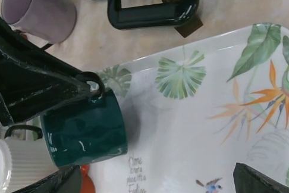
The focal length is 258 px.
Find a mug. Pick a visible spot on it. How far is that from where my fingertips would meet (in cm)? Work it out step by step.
Where the fingertips would meet: at (157, 169), depth ≈ 14.9 cm
Mug: at (84, 134), depth ≈ 27.9 cm
Ahead = object depth − fingertip depth = 27.9 − 14.9 = 13.0 cm
Right of the fingertips ≈ -8.2 cm
Down from the fingertips ≈ -1.9 cm
Straight-line distance = √(ahead² + right² + down²) = √(13.0² + (-8.2)² + (-1.9)²) = 15.5 cm
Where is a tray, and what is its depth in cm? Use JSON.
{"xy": [275, 137], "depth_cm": 26.9}
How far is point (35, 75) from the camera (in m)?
0.22
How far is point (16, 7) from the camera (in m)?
0.42
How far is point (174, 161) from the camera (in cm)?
32.1
